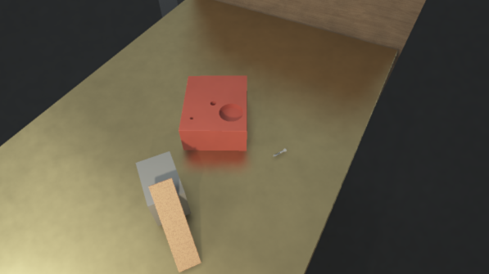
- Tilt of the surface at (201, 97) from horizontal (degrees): 0
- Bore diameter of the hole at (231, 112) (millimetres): 54
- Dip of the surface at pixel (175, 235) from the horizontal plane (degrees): 42
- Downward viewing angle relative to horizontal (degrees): 52
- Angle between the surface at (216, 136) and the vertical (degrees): 0
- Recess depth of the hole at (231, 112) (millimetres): 14
